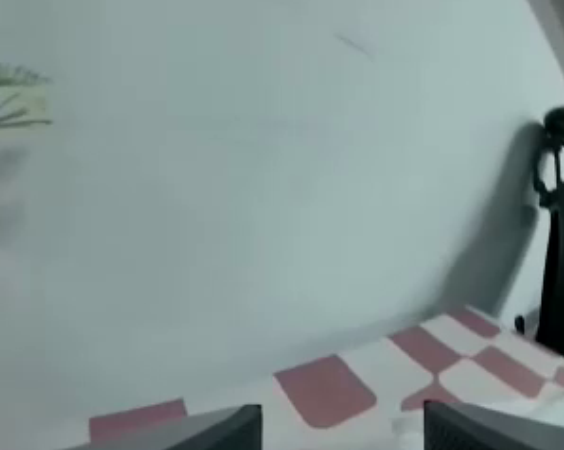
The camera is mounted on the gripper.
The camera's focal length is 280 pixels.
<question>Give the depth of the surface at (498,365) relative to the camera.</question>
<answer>23.9 cm</answer>
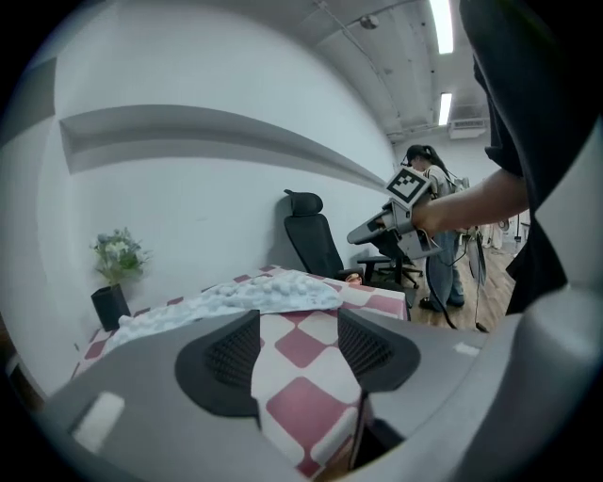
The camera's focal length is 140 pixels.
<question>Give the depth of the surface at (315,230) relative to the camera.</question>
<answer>87.4 cm</answer>
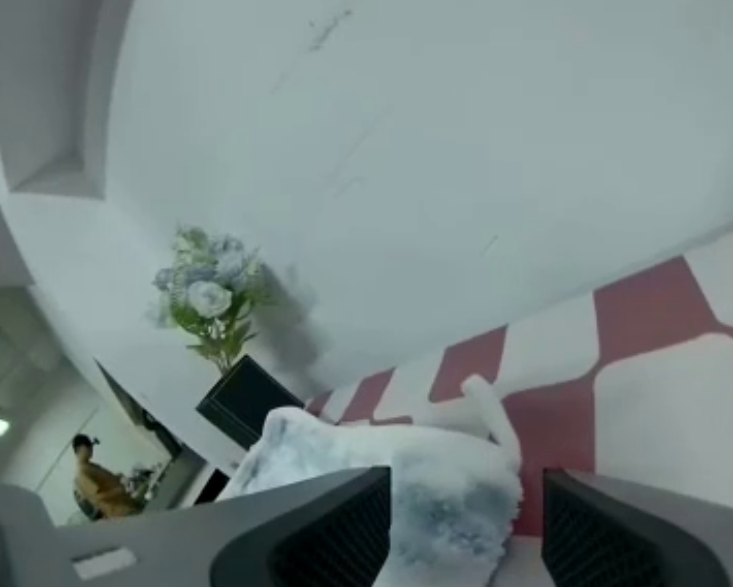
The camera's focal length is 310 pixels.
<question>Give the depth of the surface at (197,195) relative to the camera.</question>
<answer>43.5 cm</answer>
